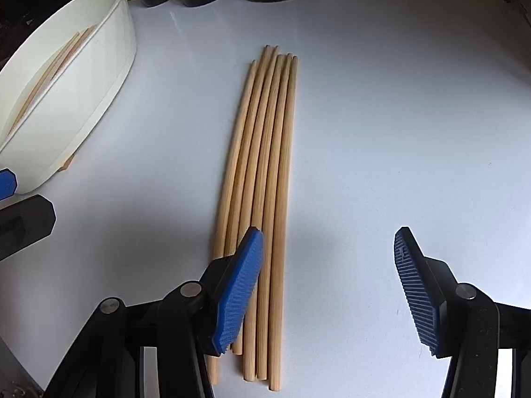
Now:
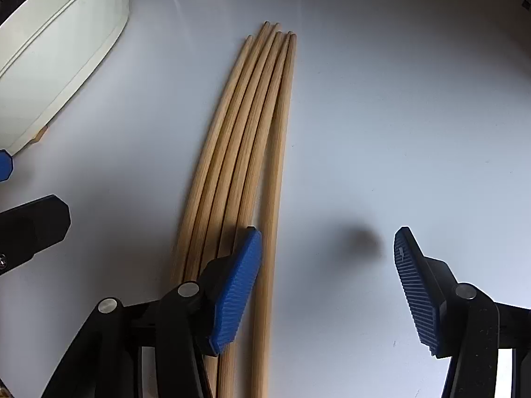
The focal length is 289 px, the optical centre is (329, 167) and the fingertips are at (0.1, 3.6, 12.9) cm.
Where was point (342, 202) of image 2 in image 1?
[347, 203]
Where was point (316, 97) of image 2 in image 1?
[320, 111]
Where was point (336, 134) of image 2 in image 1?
[337, 144]
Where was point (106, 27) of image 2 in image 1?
[119, 61]
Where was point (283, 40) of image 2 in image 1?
[284, 63]
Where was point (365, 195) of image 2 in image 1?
[366, 198]
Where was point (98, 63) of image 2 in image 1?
[114, 95]
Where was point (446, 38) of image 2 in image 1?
[430, 45]
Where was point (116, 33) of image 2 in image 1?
[128, 65]
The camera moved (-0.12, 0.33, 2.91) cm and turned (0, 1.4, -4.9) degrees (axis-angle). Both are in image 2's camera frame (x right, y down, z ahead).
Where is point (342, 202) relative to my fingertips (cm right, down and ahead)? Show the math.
Same point in image 1: (347, 203)
Lens distortion: small
Corrected for the turn = (347, 203) rotated by (0, -1.4, 4.9) degrees = (337, 204)
Shift in x = 337 − 342 = -5 px, too small to triangulate
Depth by eye ≈ 14.1 cm
Right of the camera = (x − centre x) × depth ÷ focal length = (342 − 329) × 14.1 ÷ 289 = 0.6 cm
Down from the camera = (y − centre y) × depth ÷ focal length = (202 − 167) × 14.1 ÷ 289 = 1.7 cm
Offset = (right, down, depth) − fingertips = (0.6, 1.7, 14.1) − (0.1, 3.6, 12.9) = (0.5, -1.9, 1.2) cm
Would the fingertips close on that exact spot? no
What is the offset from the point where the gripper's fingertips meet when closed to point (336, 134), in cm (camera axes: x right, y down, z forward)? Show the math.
Same point in image 1: (337, 144)
Lens distortion: too large to triangulate
Depth by eye ≈ 16.1 cm
Right of the camera = (x − centre x) × depth ÷ focal length = (336 − 329) × 16.1 ÷ 289 = 0.4 cm
Down from the camera = (y − centre y) × depth ÷ focal length = (134 − 167) × 16.1 ÷ 289 = -1.8 cm
Offset = (right, down, depth) − fingertips = (0.4, -1.8, 16.1) − (0.1, 3.6, 12.9) = (0.3, -5.4, 3.2) cm
Would the fingertips close on that exact spot? no
